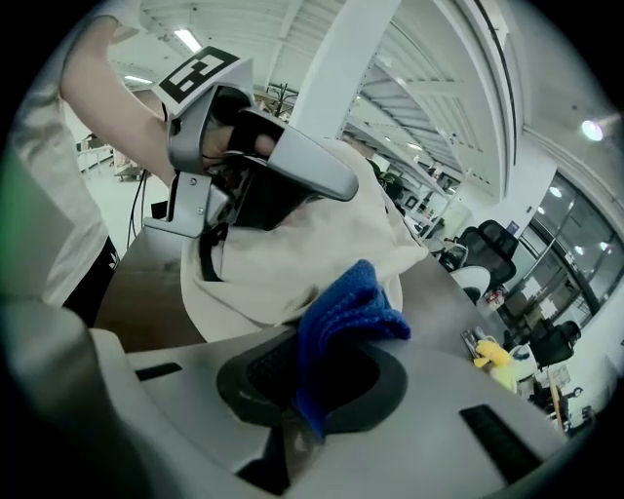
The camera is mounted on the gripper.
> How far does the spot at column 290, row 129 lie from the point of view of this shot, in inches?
about 3.1 in
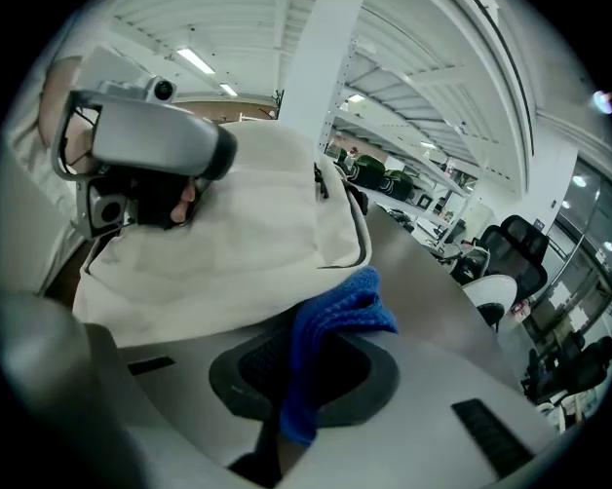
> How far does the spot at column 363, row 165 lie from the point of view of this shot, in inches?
about 39.2 in
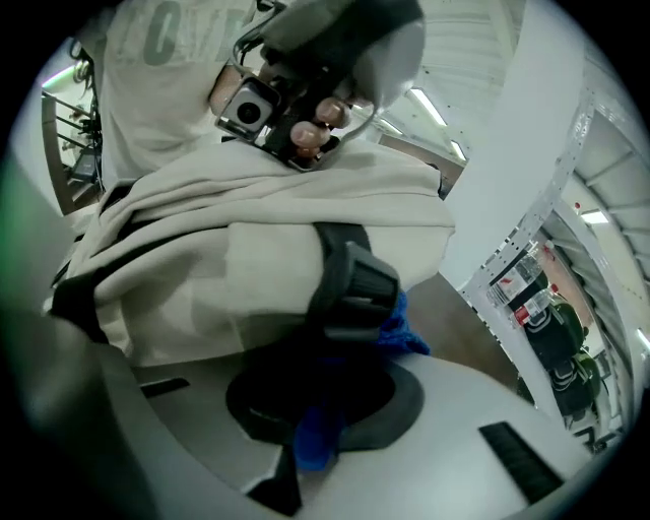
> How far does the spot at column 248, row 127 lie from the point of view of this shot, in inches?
about 3.4 in
